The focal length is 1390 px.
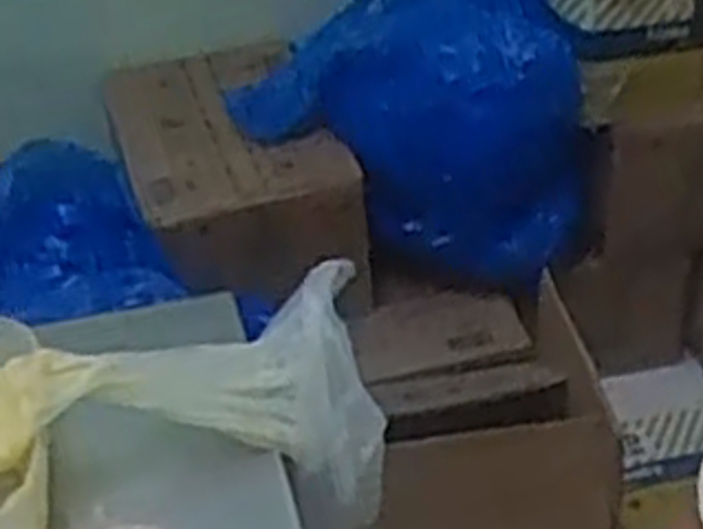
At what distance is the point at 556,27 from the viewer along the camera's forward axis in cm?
164.1

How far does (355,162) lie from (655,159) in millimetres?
374

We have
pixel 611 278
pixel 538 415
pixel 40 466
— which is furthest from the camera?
pixel 611 278

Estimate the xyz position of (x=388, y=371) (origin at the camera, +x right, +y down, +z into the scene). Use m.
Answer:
(0.045, 0.127, 1.651)

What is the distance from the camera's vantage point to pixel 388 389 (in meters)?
1.595

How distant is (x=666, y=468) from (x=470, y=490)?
499mm

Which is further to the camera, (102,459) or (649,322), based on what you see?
(649,322)

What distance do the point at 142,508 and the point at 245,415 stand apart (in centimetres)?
7.2

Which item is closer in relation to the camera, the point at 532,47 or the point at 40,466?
the point at 40,466

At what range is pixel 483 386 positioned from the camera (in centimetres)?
152.9

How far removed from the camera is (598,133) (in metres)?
1.688

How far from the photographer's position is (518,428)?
53.67 inches

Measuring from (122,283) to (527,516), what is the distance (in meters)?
0.499

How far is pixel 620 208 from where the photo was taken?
1734mm

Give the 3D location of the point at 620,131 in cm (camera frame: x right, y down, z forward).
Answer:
(32.2, -16.0, 165.9)

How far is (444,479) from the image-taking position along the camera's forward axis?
1.329 m

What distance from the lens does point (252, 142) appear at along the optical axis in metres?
1.655

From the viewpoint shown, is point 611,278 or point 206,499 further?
point 611,278

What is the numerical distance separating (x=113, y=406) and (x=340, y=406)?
11.5 centimetres

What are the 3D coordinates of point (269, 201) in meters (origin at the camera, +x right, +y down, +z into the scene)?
(-0.094, -0.072, 1.627)

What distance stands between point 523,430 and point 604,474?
117mm

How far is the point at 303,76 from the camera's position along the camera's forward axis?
1686mm

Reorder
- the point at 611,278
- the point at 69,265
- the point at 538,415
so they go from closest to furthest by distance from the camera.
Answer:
1. the point at 538,415
2. the point at 69,265
3. the point at 611,278
